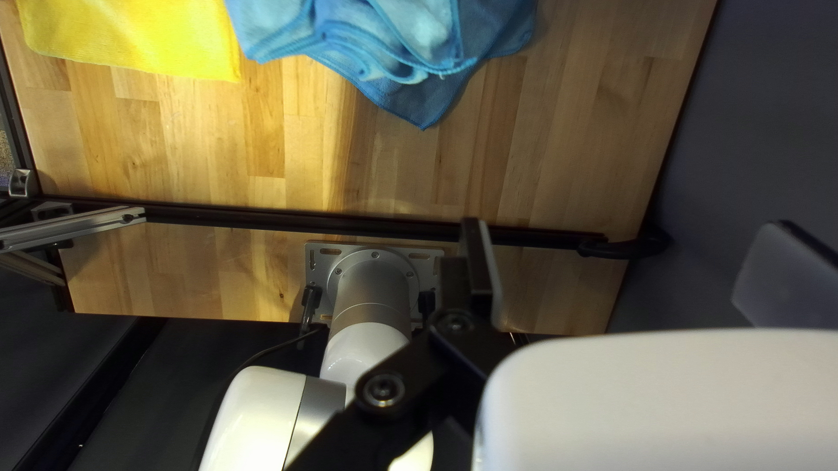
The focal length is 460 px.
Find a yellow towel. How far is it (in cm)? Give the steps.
Location: (131, 33)
Opposite edges: (25, 41), (236, 41)
Size in pixels = 236 - 25 = 211 px
Actual size ≈ 21.1 cm
Distance from the camera = focal length × actual size / size in pixels = 460 × 21.1 / 211 = 46.0 cm
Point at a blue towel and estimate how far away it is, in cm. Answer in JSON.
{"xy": [393, 39], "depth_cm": 48.7}
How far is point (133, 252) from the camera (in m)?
0.595
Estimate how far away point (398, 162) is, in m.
0.570
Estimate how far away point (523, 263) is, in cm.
64.1
